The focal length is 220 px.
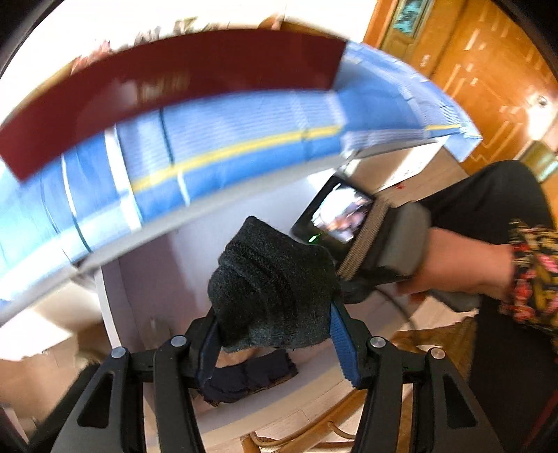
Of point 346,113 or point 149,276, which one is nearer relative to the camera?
point 346,113

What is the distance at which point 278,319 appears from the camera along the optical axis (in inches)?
3.93

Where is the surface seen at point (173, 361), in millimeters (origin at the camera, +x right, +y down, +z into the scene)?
(-37, 43, 61)

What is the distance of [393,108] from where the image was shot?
0.22m

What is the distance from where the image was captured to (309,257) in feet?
0.37

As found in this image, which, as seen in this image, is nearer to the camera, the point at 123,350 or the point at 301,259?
the point at 123,350

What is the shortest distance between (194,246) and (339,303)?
12.07 inches

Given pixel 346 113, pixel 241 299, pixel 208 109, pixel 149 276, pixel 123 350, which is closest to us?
pixel 123 350

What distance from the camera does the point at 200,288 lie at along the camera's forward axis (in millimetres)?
325

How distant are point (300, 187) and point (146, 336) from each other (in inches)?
16.17

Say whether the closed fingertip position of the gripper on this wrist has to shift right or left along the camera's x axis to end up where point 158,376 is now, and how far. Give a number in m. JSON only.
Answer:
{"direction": "left", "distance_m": 0.039}

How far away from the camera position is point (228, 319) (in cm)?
9.4

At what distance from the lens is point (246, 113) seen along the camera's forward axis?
0.487 feet

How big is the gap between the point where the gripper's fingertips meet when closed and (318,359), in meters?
0.22

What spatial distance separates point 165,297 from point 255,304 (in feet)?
0.91

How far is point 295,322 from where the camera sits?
0.334 feet

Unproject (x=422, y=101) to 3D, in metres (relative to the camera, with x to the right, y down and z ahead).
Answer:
(0.265, -0.253, 0.262)

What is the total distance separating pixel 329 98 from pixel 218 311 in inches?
8.35

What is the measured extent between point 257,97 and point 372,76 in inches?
8.88

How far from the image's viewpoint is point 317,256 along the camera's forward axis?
11.5 centimetres

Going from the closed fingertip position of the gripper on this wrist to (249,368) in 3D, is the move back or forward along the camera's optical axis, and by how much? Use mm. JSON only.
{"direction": "forward", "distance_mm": 135}

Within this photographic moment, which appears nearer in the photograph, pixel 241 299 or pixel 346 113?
pixel 241 299

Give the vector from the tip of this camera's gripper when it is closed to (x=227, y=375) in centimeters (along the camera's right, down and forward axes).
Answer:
(-7.2, 16.0, 12.8)

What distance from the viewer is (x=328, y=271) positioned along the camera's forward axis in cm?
11.3

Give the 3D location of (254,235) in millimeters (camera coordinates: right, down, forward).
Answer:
(-12, -3, 114)

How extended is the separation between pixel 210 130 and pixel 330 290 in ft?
0.45

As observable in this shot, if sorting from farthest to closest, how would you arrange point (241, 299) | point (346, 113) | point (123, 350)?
point (346, 113) > point (241, 299) > point (123, 350)
